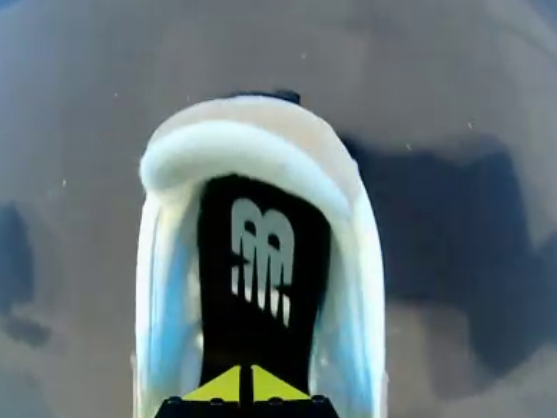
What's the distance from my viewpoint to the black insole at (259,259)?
0.14 m.

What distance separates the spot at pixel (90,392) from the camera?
0.19 m.

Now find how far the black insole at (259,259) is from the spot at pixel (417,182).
0.11 m.

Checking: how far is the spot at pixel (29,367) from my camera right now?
0.19 m.

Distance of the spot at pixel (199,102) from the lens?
0.18 m.

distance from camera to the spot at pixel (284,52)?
0.17 m.

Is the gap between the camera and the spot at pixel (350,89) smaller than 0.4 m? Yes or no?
Yes.

